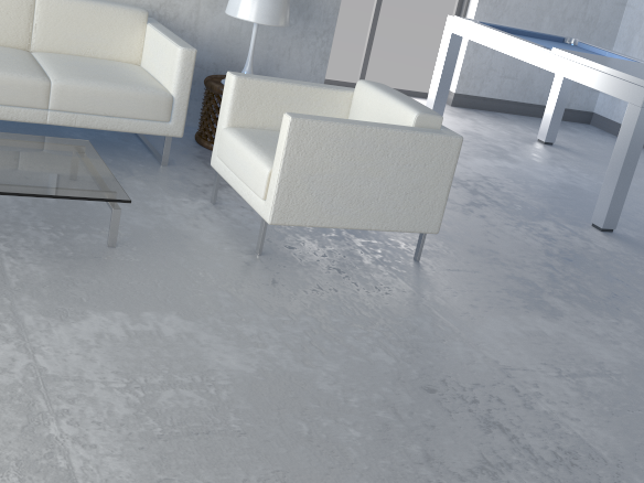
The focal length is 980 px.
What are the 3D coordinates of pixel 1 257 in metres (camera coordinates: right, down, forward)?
(-1.11, 0.06, 3.41)

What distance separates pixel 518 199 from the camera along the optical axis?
18.9 feet

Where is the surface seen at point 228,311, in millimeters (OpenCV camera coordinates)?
(-320, 242, 3372)

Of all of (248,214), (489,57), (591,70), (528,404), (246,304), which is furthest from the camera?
(489,57)

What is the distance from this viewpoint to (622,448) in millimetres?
3009

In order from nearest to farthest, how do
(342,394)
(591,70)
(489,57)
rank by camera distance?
(342,394)
(591,70)
(489,57)

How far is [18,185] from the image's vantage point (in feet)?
11.7

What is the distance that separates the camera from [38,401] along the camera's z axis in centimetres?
258

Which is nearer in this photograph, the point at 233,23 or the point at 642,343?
the point at 642,343

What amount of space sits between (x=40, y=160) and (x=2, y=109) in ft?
2.25

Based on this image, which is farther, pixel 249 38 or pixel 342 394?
pixel 249 38

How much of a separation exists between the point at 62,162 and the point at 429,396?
1805 millimetres

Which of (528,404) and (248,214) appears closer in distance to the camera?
(528,404)

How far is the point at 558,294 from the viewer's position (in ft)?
14.0

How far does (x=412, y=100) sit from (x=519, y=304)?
0.99 meters

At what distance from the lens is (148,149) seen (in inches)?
200

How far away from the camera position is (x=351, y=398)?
9.69 feet

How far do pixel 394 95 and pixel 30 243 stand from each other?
1651 mm

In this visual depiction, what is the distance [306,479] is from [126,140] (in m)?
3.06

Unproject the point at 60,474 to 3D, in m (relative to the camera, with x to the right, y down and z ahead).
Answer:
(-0.61, 0.55, 2.30)

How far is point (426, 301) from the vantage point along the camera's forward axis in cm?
385

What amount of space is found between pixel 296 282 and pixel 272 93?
1.02 meters

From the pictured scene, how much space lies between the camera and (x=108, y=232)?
385 cm
